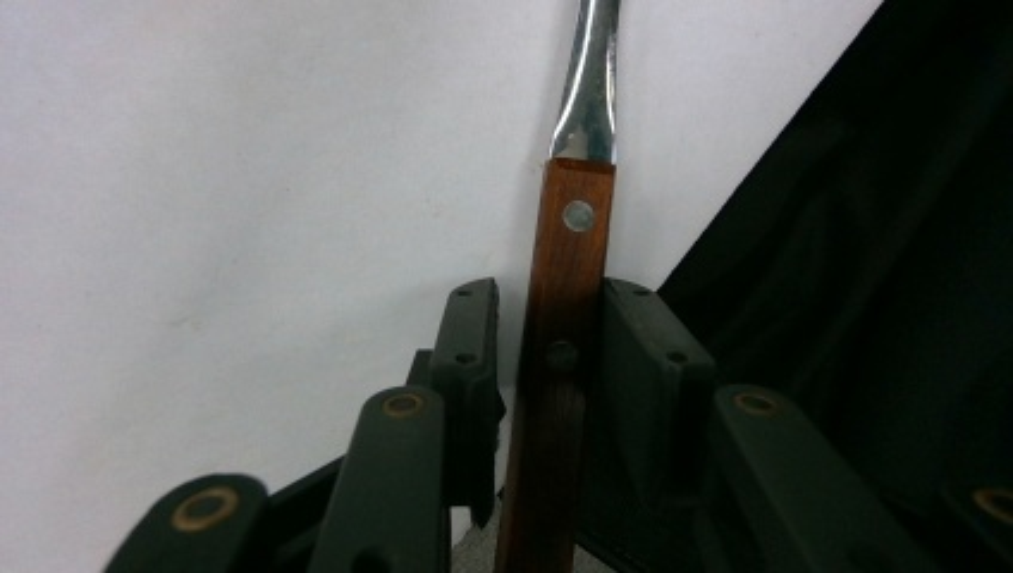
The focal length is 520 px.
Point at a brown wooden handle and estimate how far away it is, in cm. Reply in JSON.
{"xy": [572, 239], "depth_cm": 9.2}
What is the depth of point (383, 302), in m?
0.108
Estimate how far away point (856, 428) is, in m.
0.168
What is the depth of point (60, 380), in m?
0.108
